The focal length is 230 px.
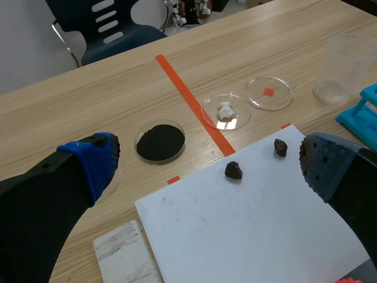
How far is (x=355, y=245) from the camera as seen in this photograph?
0.29m

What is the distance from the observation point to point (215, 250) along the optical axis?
297mm

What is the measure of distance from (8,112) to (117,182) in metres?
0.32

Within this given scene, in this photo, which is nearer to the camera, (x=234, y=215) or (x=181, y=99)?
(x=234, y=215)

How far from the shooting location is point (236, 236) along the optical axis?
30.5 centimetres

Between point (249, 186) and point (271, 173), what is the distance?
0.04 meters

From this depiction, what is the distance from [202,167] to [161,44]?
0.37 meters

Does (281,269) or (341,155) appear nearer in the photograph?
(341,155)

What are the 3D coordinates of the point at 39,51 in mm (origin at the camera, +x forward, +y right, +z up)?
(1099, -726, 454)

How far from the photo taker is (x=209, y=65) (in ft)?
1.70

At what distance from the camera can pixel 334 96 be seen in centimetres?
41.9

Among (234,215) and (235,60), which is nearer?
(234,215)

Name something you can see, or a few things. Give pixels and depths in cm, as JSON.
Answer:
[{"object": "sheet", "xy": [247, 224], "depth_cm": 31.4}]

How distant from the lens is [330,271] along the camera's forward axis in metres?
0.28

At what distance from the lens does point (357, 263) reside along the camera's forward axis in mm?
278

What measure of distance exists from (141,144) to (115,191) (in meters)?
0.09

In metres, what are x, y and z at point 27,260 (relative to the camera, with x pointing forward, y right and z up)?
(0.062, -0.044, -0.031)

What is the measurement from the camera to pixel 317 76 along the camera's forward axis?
1.415 ft
